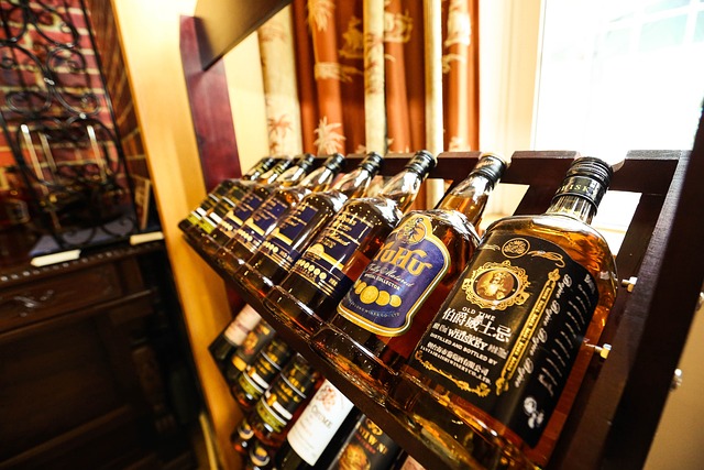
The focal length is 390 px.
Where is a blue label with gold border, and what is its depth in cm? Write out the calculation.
Position in the image: (397, 279)
Edges: (362, 327), (431, 222)
Apparent span = sqrt((431 - 362)**2 + (327 - 222)**2) = 126 px
Physical span ~ 10.0 cm
Depth = focal length * physical span / apparent span = 390 * 10.0 / 126 = 31.0 cm
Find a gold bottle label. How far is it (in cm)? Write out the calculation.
Position in the image: (510, 331)
Edges: (482, 408), (546, 241)
Apparent span = sqrt((546 - 482)**2 + (408 - 241)**2) = 179 px
Physical span ~ 11.5 cm
Depth = focal length * physical span / apparent span = 390 * 11.5 / 179 = 25.1 cm
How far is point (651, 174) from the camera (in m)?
0.33
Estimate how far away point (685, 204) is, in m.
0.18
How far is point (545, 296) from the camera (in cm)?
25.1
